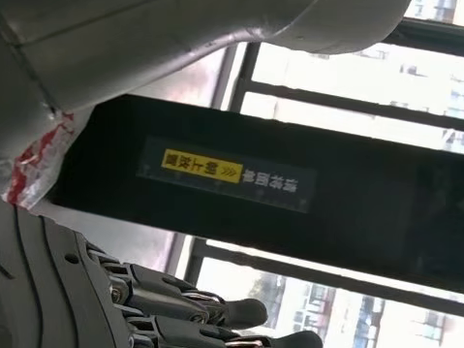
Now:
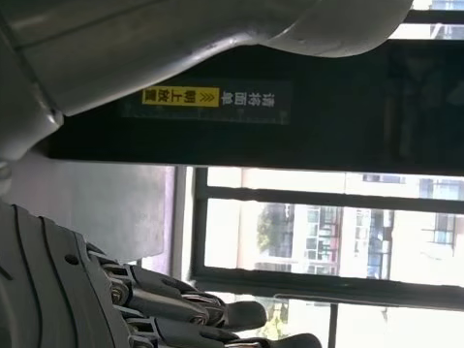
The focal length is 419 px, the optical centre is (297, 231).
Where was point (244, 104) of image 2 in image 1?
[265, 185]
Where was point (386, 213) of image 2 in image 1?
[377, 300]
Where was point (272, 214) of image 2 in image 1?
[264, 281]
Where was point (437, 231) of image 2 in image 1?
[426, 324]
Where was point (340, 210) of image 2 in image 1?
[333, 290]
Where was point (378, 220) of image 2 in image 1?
[368, 304]
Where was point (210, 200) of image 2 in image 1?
[206, 259]
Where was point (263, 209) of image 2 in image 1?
[256, 276]
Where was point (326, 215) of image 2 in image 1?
[318, 291]
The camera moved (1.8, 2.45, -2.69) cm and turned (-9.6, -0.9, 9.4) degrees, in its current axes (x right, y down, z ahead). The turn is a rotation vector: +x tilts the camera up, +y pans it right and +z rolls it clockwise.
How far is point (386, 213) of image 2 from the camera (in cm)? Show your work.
Match in image 1: (377, 300)
Lens distortion: small
With the camera's turn undone = (377, 300) rotated by (9.6, 0.9, -9.4) degrees = (387, 215)
Parallax in y = 215 − 213 = 2 px, too small to triangulate
Estimated depth ≈ 267.9 cm
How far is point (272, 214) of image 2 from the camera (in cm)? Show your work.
Match in image 1: (264, 281)
Lens distortion: small
With the camera's turn undone = (264, 281) rotated by (9.6, 0.9, -9.4) degrees = (274, 215)
Parallax in x = 274 − 272 = 2 px, too small to triangulate
Estimated depth ≈ 279.7 cm
